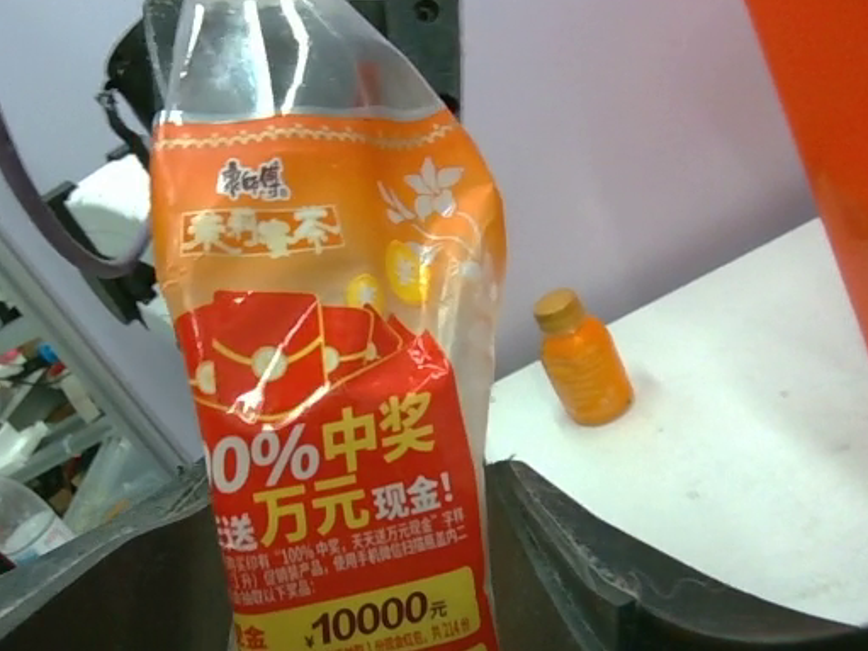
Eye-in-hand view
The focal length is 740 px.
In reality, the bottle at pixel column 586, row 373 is 6.2 cm wide.
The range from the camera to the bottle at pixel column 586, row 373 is 63.8 cm.
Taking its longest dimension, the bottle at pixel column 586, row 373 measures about 12.7 cm.
